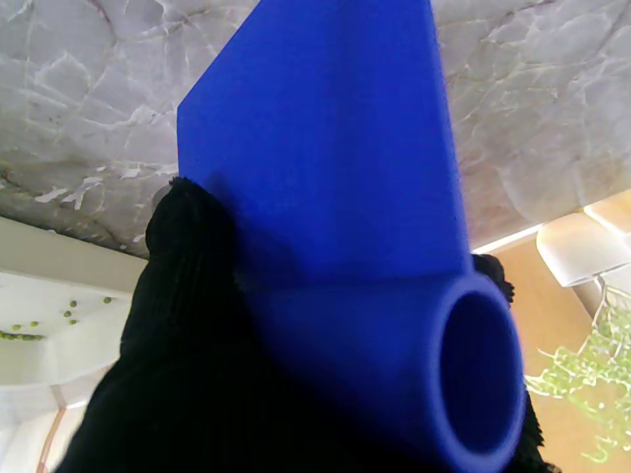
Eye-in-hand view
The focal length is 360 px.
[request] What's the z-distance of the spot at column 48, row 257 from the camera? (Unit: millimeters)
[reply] 186 mm.
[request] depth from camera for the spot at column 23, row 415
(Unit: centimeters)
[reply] 66.2 cm.
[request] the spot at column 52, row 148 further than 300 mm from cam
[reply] No.
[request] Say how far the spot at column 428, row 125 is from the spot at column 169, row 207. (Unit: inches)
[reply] 2.7 in.
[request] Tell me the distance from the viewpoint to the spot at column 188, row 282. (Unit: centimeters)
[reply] 7.5 cm.
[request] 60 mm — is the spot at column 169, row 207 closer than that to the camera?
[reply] No.
